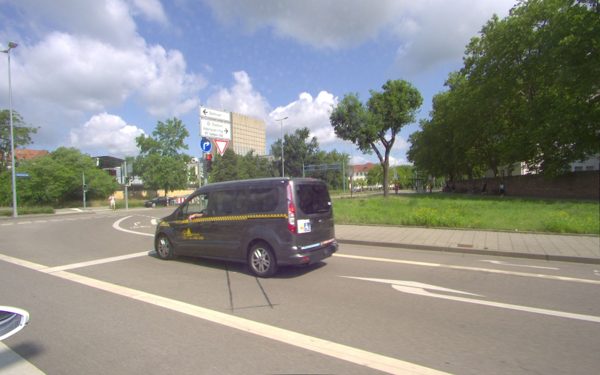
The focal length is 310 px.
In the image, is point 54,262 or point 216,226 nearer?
point 216,226

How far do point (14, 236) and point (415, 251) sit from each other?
14.5 meters

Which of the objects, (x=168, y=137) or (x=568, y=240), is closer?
(x=568, y=240)

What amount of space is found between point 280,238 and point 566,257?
6.32 metres

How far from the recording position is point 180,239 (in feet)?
22.9

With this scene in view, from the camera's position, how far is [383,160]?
28474mm

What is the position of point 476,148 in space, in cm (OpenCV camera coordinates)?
(2333, -570, 4073)

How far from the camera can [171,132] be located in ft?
190

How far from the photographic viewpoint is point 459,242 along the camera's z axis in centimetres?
855

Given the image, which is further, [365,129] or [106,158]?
[106,158]

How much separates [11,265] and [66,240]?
13.4ft

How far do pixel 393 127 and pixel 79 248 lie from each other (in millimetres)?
25302

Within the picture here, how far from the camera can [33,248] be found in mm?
8975

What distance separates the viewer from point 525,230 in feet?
31.3

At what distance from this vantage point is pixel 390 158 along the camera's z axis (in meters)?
28.7

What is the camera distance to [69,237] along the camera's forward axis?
11.4m

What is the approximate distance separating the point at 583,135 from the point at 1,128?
82220 millimetres

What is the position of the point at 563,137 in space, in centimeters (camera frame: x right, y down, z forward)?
(1926, -396, 2246)

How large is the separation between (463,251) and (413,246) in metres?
1.22

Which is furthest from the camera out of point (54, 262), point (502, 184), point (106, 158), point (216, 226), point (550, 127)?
point (106, 158)

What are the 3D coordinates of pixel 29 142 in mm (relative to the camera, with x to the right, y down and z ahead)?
(-50973, -9143, 57643)

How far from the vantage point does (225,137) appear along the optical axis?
48.2 ft

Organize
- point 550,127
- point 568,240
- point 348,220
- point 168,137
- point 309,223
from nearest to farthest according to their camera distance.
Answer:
point 309,223 → point 568,240 → point 348,220 → point 550,127 → point 168,137
